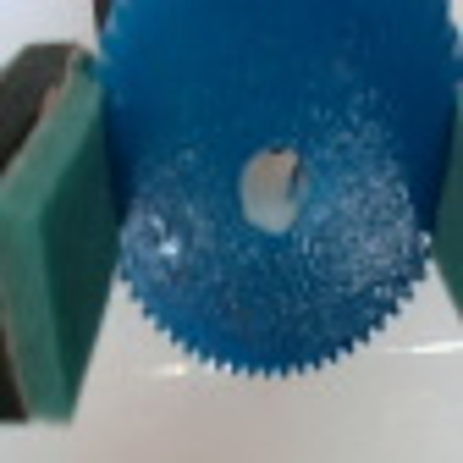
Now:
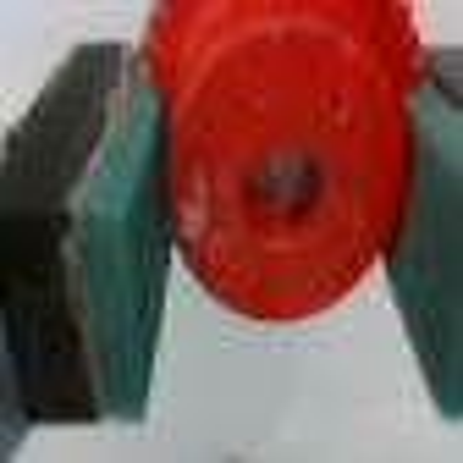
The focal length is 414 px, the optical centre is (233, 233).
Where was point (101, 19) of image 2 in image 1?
out of view
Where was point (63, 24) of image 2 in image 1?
out of view
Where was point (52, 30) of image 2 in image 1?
out of view
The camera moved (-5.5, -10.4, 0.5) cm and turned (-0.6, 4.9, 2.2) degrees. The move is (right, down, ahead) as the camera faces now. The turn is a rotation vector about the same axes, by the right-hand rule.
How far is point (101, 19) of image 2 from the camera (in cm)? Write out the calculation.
In image 1: out of view, so can't triangulate
Estimated depth ≈ 29.7 cm
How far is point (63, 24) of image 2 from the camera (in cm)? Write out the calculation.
In image 1: out of view, so can't triangulate
Estimated depth ≈ 29.5 cm
